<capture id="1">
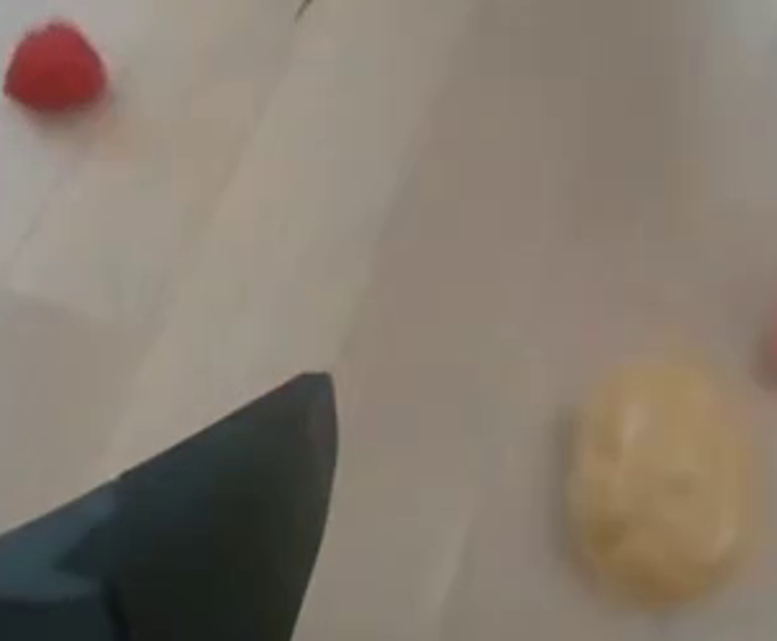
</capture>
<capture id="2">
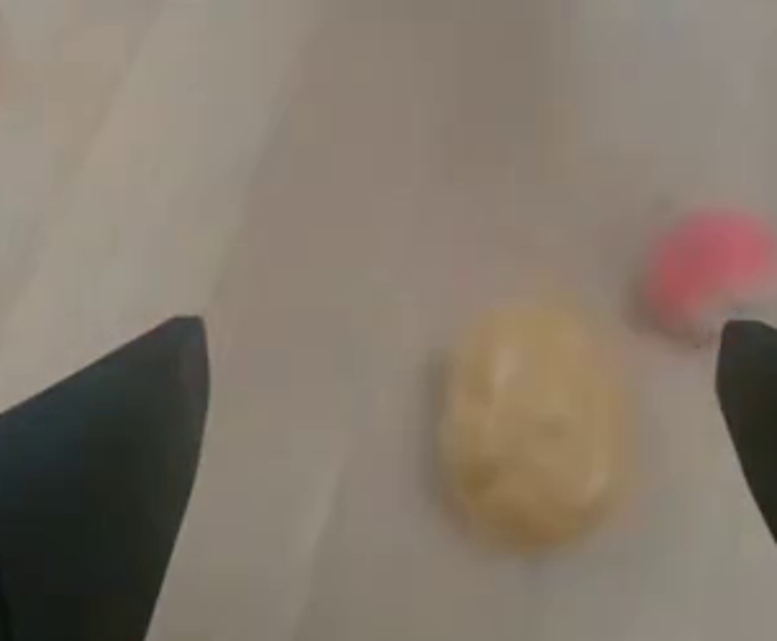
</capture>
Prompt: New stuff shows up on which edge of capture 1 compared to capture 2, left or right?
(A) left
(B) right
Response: (A) left

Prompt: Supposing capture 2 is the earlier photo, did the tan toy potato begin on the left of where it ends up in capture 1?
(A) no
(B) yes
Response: (B) yes

